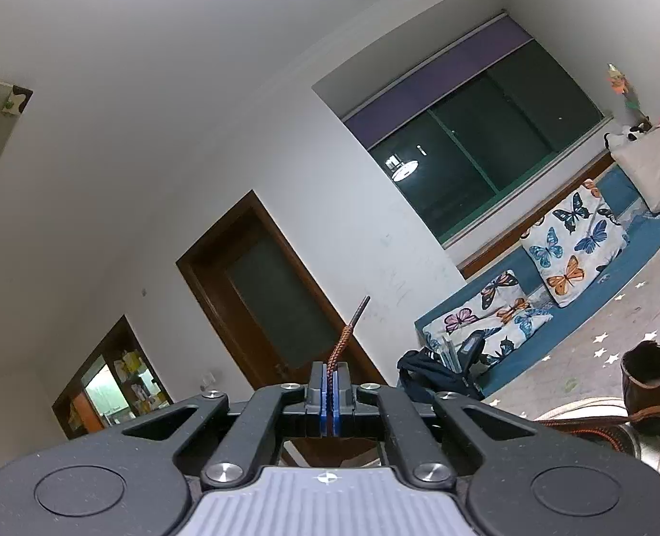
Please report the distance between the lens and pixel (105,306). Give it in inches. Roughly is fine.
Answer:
115 in.
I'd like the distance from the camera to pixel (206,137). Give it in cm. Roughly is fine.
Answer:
248 cm.
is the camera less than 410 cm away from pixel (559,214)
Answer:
Yes.
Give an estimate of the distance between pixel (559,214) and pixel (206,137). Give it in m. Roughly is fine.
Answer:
2.46 m.
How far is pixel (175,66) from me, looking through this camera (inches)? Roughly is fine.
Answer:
70 in.
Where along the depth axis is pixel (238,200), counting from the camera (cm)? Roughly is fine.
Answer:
250 cm.
